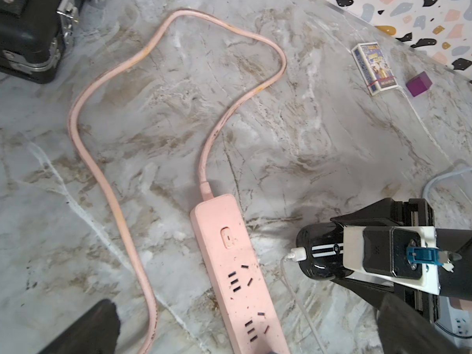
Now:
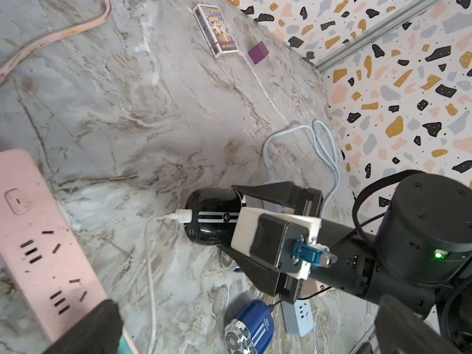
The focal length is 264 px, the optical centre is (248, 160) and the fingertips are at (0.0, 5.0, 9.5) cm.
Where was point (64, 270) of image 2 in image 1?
[255, 302]
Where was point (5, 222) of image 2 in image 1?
[220, 254]
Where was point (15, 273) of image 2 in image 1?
[224, 298]
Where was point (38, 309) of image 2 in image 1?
[237, 333]
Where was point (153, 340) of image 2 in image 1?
out of view
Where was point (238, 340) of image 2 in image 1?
out of view
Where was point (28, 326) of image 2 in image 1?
[223, 341]
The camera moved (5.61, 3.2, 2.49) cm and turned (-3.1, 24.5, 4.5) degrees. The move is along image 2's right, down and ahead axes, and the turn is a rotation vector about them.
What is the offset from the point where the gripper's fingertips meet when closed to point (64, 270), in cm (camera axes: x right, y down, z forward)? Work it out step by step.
Match in image 1: (255, 302)
Lens distortion: small
Without the rotation = (255, 302) rotated by (3.1, -24.5, -4.5) degrees = (149, 297)
Disparity in x = 149 - 64 = 85 px
Pixels from centre = 149 - 248 = -99 px
Depth = (focal length * move right - pixels from centre * move ahead) / disparity = (264 * 5.61 - (-99) * 2.49) / 85 = (1481.04 - (-246.51)) / 85 = 1727.55 / 85 = 20.3 cm
Right of the camera ~ -14.1 cm
Down from the camera ~ 7.9 cm
From the fingertips = (right, down, depth) - fingertips = (-14.1, 7.9, 20.3) - (0.0, 5.0, 9.5) = (-14.1, 2.9, 10.8) cm
Between the fingers? no
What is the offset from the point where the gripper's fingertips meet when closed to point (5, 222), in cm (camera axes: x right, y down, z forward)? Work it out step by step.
Match in image 1: (220, 254)
Lens distortion: small
Without the rotation = (220, 254) rotated by (3.1, -24.5, -4.5) degrees = (103, 257)
Disparity in x = 103 - 5 = 98 px
Pixels from centre = 103 - 248 = -145 px
Depth = (focal length * move right - pixels from centre * move ahead) / disparity = (264 * 5.61 - (-145) * 2.49) / 98 = (1481.04 - (-361.05)) / 98 = 1842.09 / 98 = 18.8 cm
Right of the camera ~ -17.4 cm
Down from the camera ~ 4.1 cm
From the fingertips = (right, down, depth) - fingertips = (-17.4, 4.1, 18.8) - (0.0, 5.0, 9.5) = (-17.4, -0.9, 9.3) cm
Between the fingers? no
